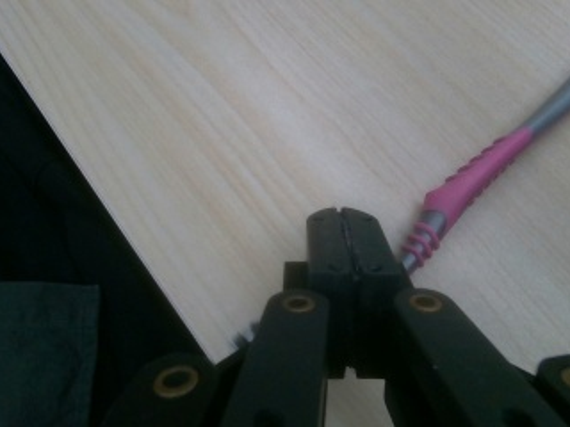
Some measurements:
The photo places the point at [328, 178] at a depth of 12.6 cm.
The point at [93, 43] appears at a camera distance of 14.5 cm.
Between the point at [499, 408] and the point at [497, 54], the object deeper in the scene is the point at [497, 54].
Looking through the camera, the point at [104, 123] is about 13.7 cm away.
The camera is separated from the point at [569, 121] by 12.3 cm.
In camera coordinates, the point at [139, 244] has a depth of 12.5 cm.
